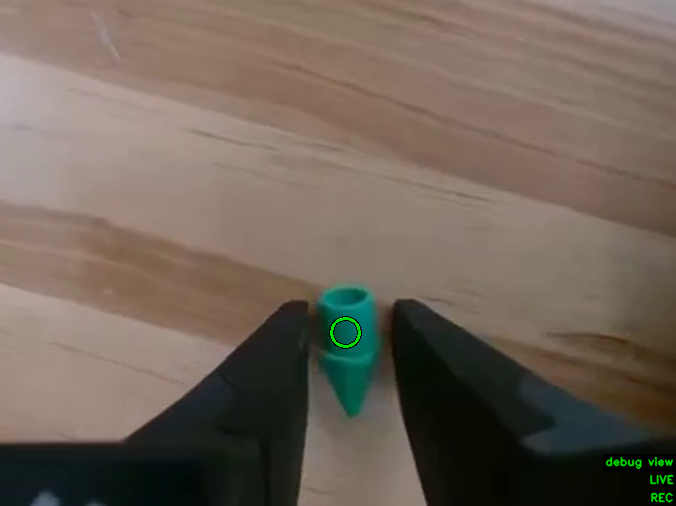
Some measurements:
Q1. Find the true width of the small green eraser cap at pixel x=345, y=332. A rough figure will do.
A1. approximately 1 cm

